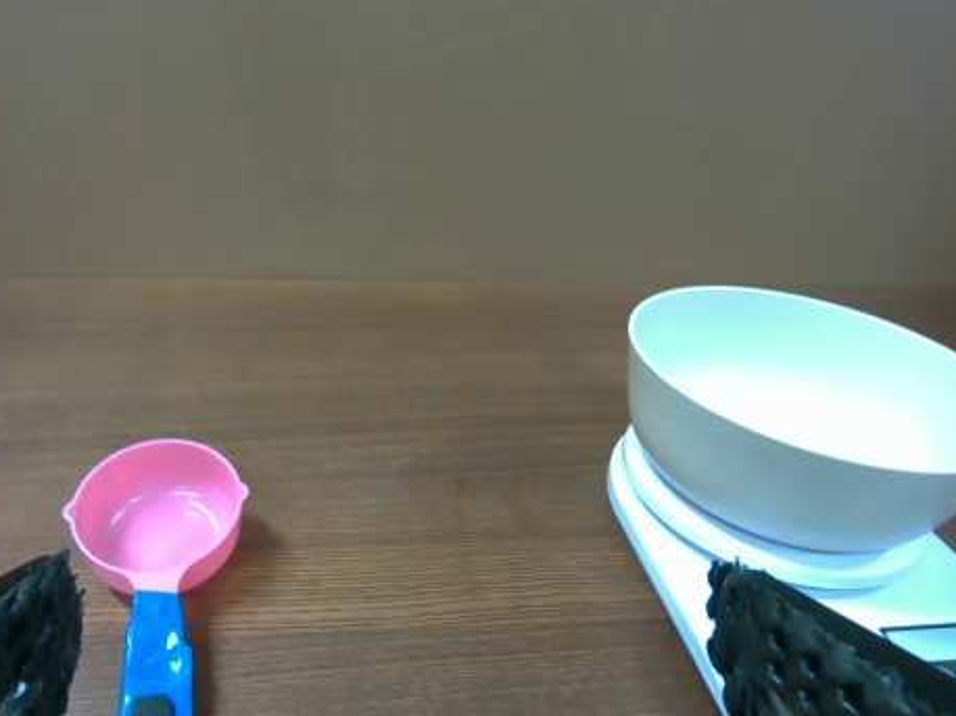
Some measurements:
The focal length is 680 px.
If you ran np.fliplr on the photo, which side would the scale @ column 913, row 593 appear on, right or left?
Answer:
left
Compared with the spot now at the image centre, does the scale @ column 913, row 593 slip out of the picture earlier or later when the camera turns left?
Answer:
earlier
